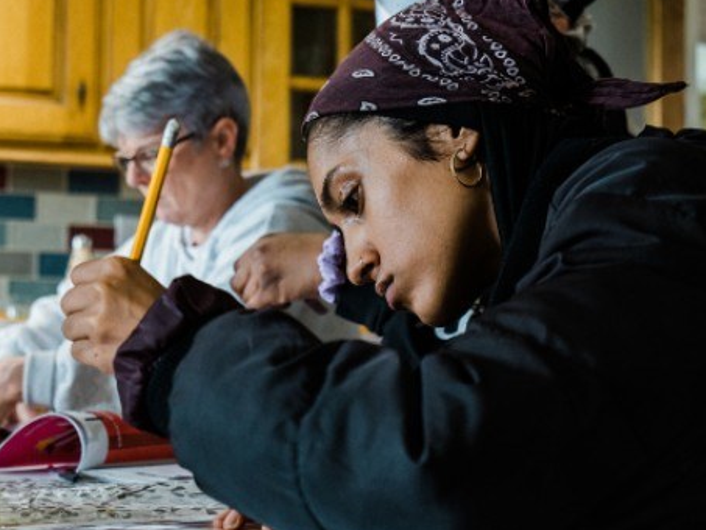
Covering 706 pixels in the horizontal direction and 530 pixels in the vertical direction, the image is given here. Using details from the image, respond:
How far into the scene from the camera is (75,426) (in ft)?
4.26

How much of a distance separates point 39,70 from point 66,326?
10.1 feet

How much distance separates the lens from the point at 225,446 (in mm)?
662

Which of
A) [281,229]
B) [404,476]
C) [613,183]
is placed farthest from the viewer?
[281,229]

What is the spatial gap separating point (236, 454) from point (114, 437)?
683 mm

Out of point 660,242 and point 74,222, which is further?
point 74,222

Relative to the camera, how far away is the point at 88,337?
880 millimetres

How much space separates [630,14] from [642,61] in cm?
15

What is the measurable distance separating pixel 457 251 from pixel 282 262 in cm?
78

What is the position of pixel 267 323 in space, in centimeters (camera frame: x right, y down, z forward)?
(-5, 3, 69)

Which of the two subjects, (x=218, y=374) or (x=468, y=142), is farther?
(x=468, y=142)

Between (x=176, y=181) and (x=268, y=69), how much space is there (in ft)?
6.17

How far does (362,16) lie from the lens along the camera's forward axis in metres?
4.14

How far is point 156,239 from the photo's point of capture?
2432 millimetres

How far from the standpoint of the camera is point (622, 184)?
27.7 inches

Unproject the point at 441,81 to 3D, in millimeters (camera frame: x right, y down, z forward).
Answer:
(62, -128, 879)

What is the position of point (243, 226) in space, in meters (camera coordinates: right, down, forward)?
(-0.18, -0.06, 2.11)

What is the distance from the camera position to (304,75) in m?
4.05

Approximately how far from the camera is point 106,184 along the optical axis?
420 centimetres

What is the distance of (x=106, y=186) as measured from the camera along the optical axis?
13.8 feet

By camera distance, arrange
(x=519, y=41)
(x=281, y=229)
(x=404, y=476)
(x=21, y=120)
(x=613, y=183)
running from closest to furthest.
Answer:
1. (x=404, y=476)
2. (x=613, y=183)
3. (x=519, y=41)
4. (x=281, y=229)
5. (x=21, y=120)

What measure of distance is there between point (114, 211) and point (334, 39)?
92 cm
